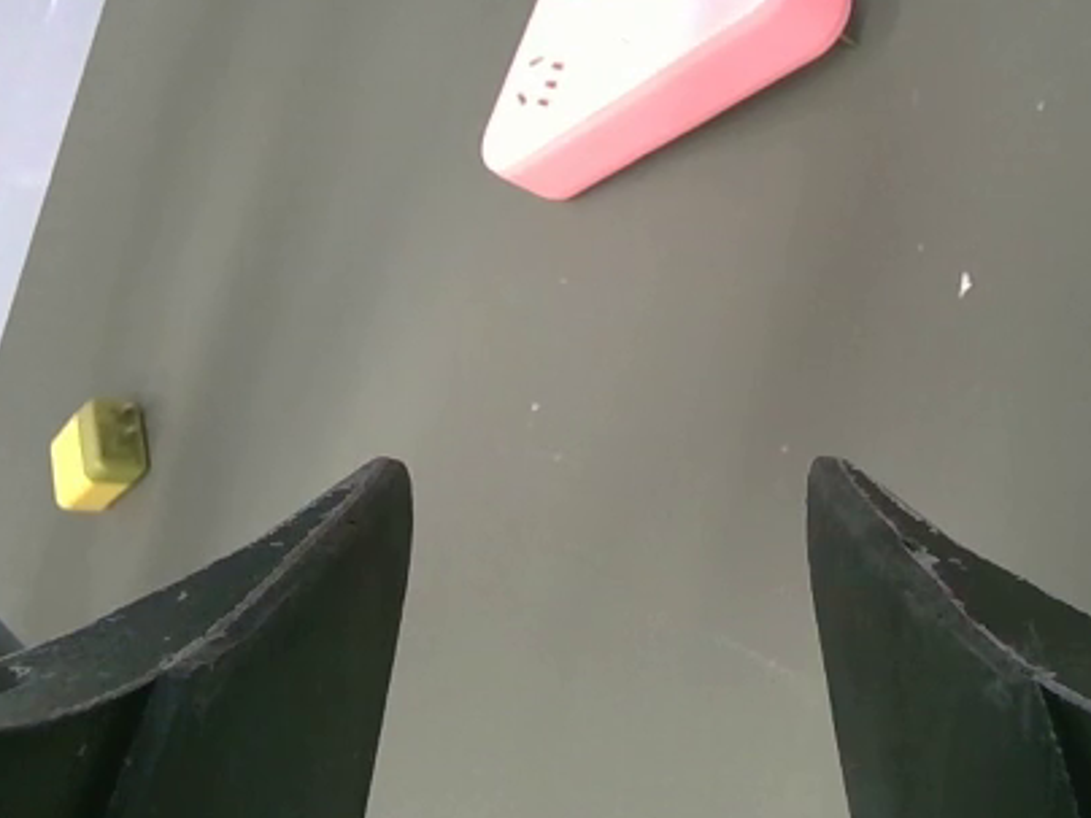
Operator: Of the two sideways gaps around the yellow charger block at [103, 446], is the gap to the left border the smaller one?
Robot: Yes
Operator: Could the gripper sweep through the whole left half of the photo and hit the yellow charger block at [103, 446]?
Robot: Yes
